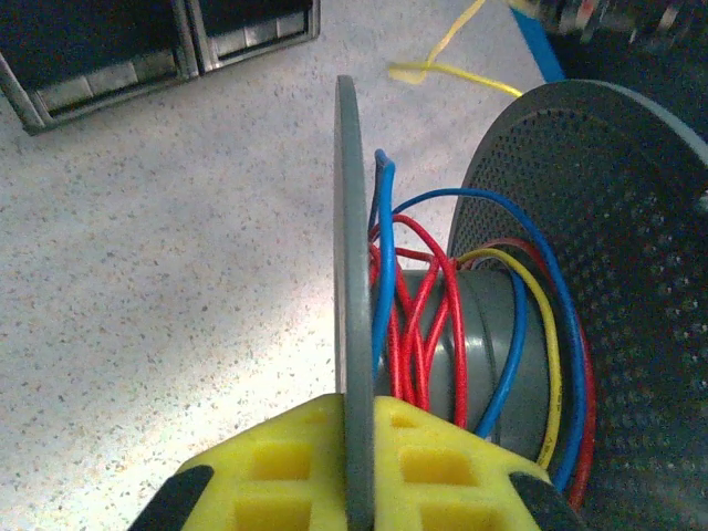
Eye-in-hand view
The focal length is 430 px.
- Give me the depth of the spot at pixel (48,370). I need it in inches.
- It's about 11in away.
- Estimate depth: the spot at pixel (284,309). I need it in inches.
- It's roughly 14in from the lens.
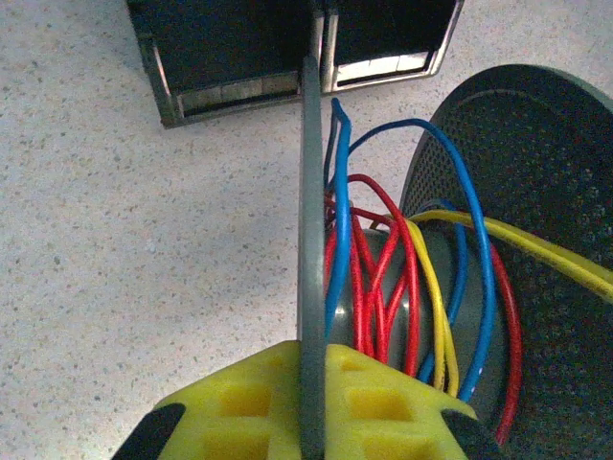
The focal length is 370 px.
- Give me the depth of the spot at pixel (581,27). I need it in inches.
- It's about 17in away.
- Estimate depth: the spot at pixel (334,447). I need it in inches.
- It's roughly 2in from the lens.
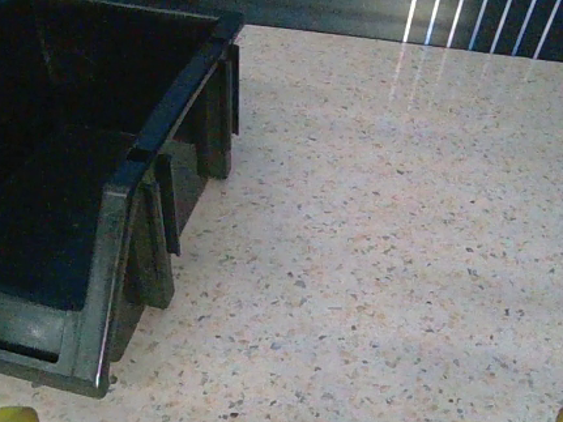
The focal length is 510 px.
- Give me the depth of the spot at pixel (508,354). I need it in inches.
- It's about 8in away.
- Estimate depth: the spot at pixel (102,179). I need it in inches.
- It's roughly 11in from the lens.
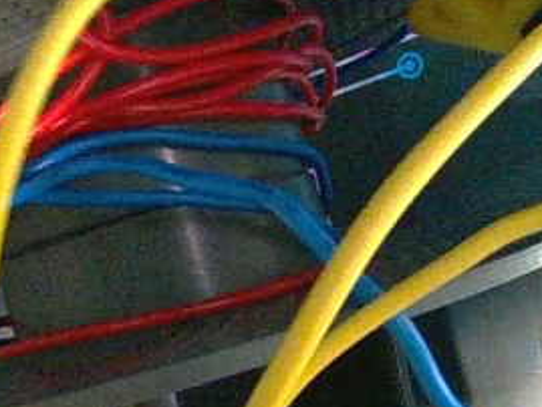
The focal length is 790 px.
- Give me the depth of the spot at pixel (448,210). I need it in inches.
- It's about 22in away.
- Estimate depth: the spot at pixel (105,158). I need it in inches.
- It's roughly 6in from the lens.
